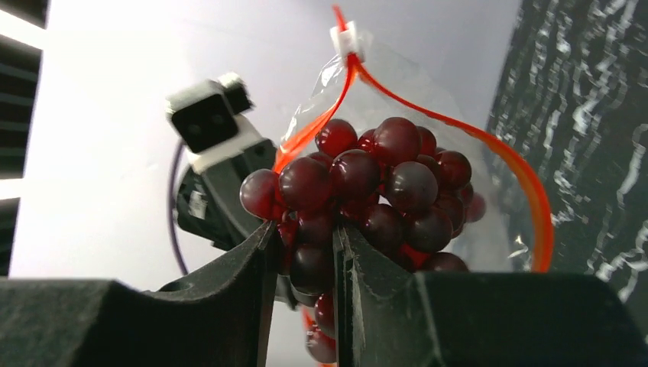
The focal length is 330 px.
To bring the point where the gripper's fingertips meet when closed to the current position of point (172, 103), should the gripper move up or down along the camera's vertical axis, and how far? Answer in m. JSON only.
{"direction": "up", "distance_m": 0.075}

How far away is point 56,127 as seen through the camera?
1.861 ft

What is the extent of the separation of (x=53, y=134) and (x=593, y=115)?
2.654 ft

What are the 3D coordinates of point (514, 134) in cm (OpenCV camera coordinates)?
(31.7, -8.6, 54.8)

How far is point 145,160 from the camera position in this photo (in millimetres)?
615

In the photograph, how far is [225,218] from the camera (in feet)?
0.725

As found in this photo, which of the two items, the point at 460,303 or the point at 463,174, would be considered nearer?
the point at 460,303

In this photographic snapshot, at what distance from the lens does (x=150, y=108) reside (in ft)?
1.973

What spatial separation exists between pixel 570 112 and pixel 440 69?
1.007ft

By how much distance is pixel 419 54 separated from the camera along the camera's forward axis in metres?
0.684

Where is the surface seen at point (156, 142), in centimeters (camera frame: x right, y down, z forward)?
(-31.3, -8.3, 61.4)

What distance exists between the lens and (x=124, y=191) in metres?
0.609

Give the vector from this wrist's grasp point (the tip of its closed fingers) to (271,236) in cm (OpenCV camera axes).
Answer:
(-1.1, 0.1, -2.7)

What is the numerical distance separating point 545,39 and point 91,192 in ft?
2.680

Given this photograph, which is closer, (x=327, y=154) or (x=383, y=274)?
(x=383, y=274)

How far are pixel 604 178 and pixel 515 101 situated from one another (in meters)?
0.262

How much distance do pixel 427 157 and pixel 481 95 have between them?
633mm

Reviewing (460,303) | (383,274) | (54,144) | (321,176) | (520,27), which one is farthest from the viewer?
(520,27)

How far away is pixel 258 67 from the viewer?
69.5 centimetres

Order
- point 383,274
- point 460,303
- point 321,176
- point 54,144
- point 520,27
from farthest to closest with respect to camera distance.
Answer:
point 520,27, point 54,144, point 321,176, point 383,274, point 460,303

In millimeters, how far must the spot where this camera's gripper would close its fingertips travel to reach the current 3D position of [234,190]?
89

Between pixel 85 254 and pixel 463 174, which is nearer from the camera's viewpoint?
pixel 463 174

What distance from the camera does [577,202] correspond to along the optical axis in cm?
37.9

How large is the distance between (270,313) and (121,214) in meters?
0.607

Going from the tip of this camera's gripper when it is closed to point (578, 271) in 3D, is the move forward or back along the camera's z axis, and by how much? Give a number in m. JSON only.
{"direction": "forward", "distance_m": 0.206}

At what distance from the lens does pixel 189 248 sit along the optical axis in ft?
2.115

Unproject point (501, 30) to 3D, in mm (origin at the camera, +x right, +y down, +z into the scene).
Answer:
(362, -318, 670)
